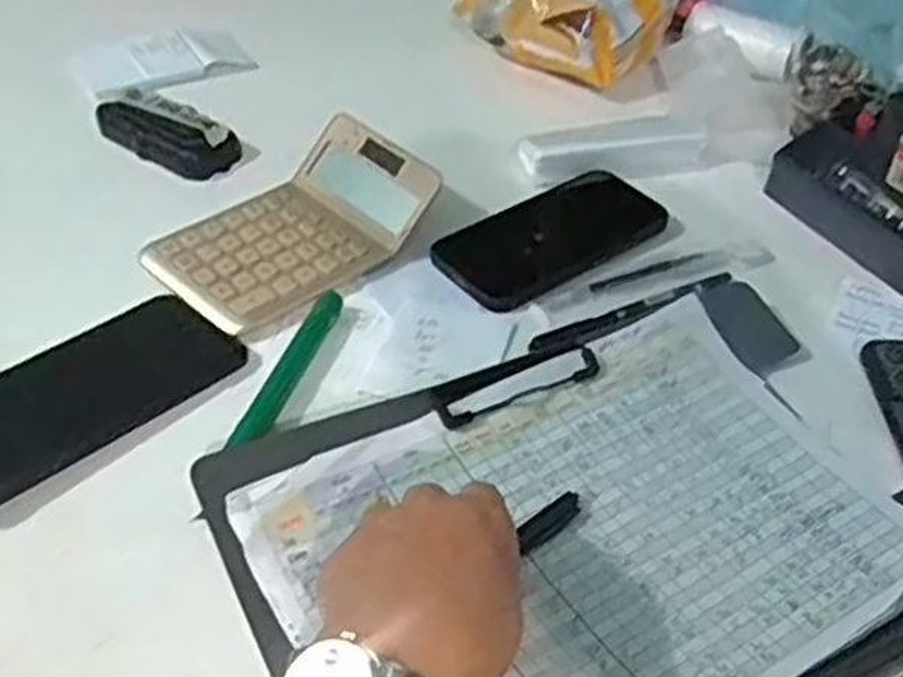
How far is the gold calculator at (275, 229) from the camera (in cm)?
58.2
